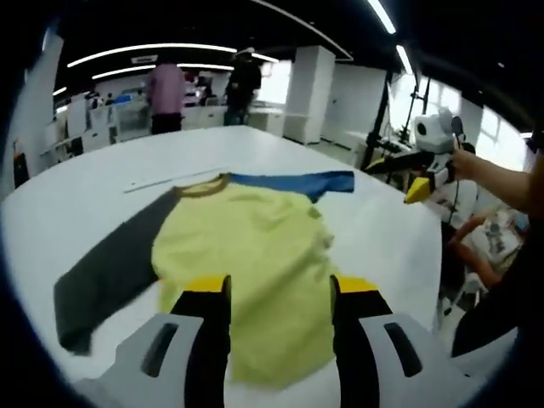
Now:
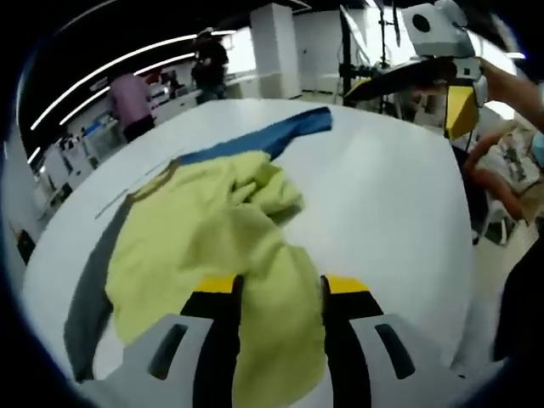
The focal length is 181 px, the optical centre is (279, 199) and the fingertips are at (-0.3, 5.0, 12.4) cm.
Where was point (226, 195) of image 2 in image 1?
[284, 223]
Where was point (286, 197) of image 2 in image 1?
[327, 236]
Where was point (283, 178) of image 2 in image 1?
[323, 222]
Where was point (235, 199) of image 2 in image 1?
[292, 228]
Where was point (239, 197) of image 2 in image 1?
[294, 228]
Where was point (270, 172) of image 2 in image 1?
[315, 216]
